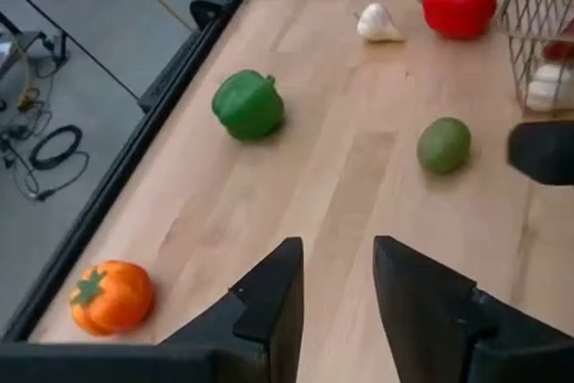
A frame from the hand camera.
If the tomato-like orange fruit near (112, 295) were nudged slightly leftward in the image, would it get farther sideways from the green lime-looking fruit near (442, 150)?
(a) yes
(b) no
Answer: a
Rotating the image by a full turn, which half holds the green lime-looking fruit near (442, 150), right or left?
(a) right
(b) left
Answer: a
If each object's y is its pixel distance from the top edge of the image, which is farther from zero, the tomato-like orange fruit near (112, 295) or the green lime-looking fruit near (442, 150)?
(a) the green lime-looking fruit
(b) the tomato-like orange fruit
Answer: b
